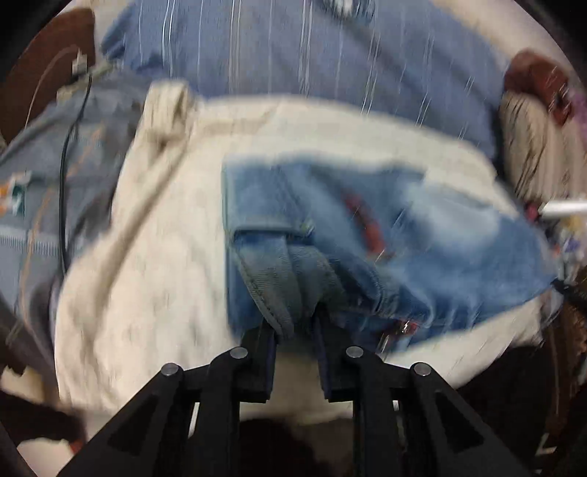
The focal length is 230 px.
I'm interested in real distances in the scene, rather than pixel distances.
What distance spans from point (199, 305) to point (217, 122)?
1.007 ft

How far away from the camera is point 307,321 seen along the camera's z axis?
0.102 m

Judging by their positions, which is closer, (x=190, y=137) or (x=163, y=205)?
(x=163, y=205)

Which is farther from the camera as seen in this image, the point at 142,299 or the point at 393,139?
the point at 393,139

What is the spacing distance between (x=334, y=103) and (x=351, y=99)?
4.1 cm

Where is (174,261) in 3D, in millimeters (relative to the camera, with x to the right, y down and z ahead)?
(-113, 8, 196)

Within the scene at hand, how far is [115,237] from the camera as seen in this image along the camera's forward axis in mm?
185

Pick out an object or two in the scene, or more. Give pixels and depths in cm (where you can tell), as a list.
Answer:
- cream sheet (154, 264): 19.1 cm
- jeans (385, 235)
- striped pillow (532, 147)
- black cable (62, 176)
- blue plaid quilt (294, 51)

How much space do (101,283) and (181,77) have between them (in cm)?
42.8

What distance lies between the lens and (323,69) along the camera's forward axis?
35.3 cm

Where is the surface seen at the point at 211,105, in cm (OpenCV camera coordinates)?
(-15.1, -27.6, 33.8)

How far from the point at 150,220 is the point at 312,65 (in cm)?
42.4

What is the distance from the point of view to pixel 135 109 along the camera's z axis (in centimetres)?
25.9

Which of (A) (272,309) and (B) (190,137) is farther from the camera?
(B) (190,137)

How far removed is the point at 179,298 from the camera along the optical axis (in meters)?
0.181

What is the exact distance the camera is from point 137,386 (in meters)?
0.130

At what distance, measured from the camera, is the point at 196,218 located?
222mm

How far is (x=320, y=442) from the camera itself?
0.423 ft
